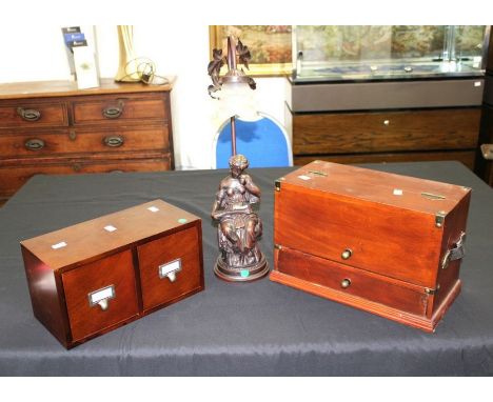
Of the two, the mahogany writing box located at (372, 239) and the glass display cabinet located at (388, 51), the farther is the glass display cabinet.
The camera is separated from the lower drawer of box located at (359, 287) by 1.9 meters.
